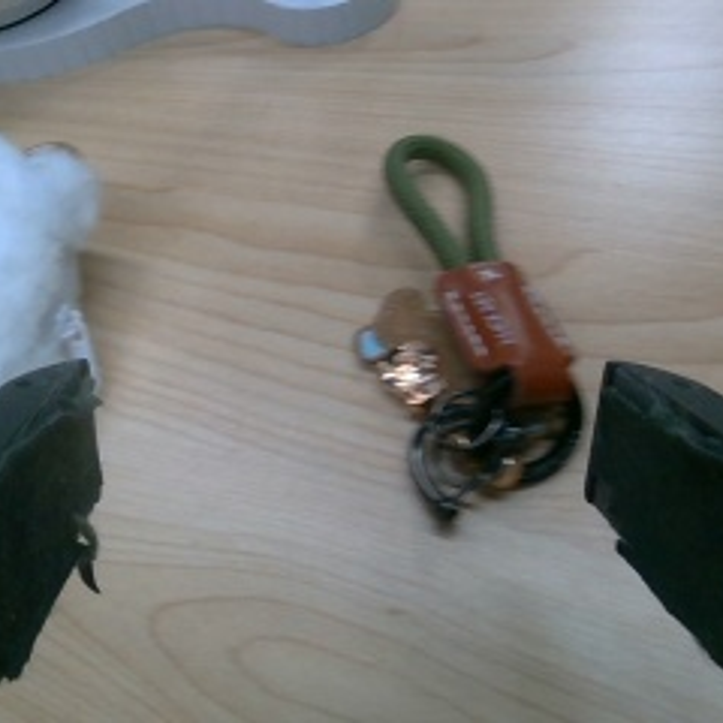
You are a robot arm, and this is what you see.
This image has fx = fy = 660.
Input: Planning a pinch grasp on the round ear at (x=67, y=182): how wide is it, in cm? Leave out the unit.
Output: 1.6
Input: What's the straight distance from the keychain at (x=471, y=356) over to the round ear at (x=67, y=182), in cm? Leave out the unit.
Output: 12.1
Input: What would the round ear at (x=67, y=182) measure tip to tip, in cm? Leave out the unit.
Output: 3.0
Input: The keychain — depth, in cm? Leave out the unit.
Output: 14.6
